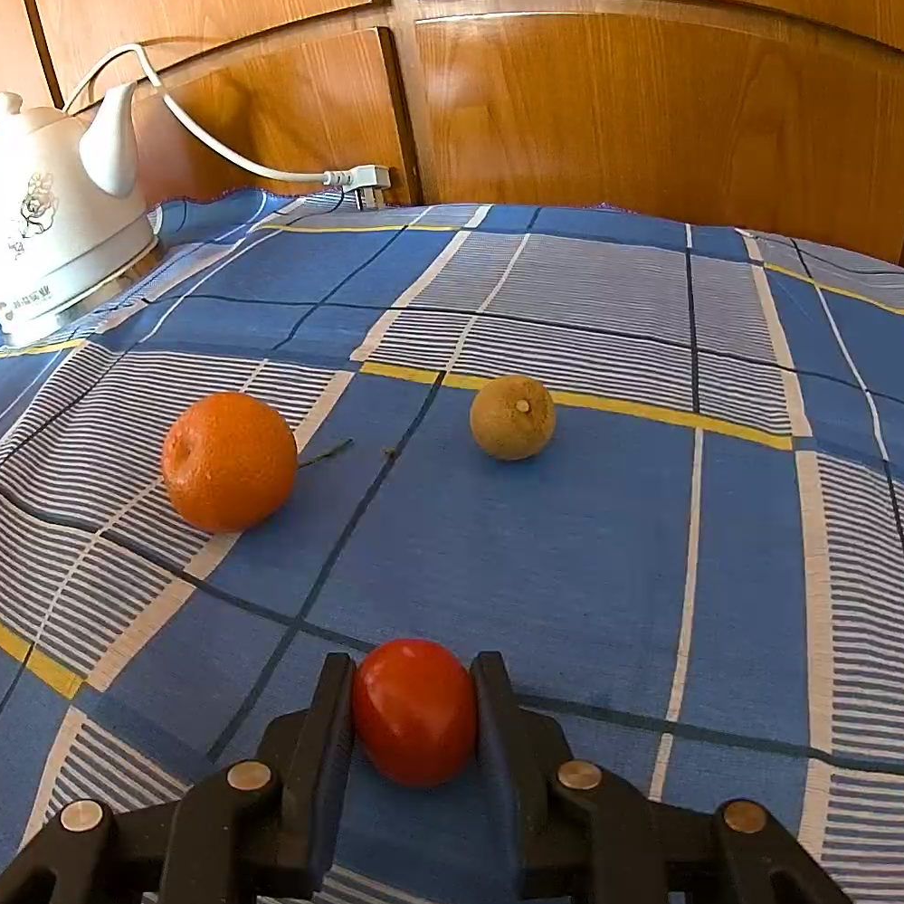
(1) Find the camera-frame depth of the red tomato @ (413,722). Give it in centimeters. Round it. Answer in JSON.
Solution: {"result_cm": 10}
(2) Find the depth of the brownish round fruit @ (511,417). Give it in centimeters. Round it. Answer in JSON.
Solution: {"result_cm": 16}
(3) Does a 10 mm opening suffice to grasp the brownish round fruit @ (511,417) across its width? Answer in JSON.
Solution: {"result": false}
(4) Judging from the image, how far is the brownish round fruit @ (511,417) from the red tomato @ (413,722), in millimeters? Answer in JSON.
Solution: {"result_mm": 93}
